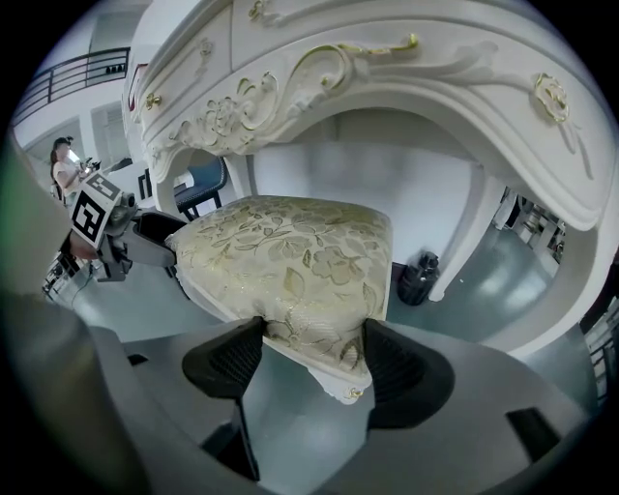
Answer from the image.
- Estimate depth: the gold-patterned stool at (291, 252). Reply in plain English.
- Depth: 0.110 m.
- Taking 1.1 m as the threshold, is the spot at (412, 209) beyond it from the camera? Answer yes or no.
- no
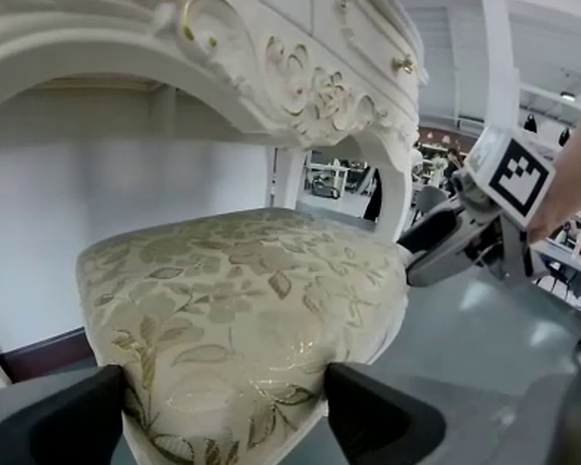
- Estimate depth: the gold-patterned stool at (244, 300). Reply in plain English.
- Depth: 0.103 m.
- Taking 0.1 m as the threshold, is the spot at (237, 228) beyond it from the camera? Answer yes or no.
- yes
